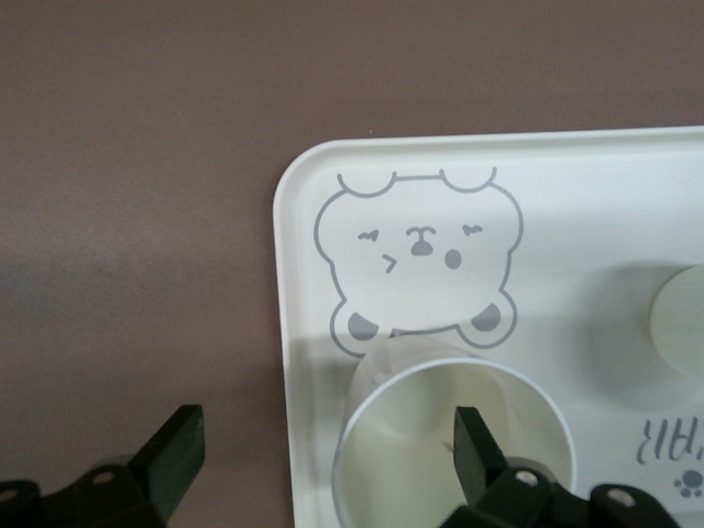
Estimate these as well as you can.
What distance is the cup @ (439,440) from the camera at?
Approximately 0.210 metres.

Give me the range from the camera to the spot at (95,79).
It's roughly 0.202 metres from the lens.

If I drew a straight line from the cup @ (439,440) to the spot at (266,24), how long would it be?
Looks like 0.220 metres.

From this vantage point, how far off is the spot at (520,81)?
Roughly 0.213 metres from the viewpoint.

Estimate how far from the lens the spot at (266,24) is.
Its depth is about 0.205 metres.

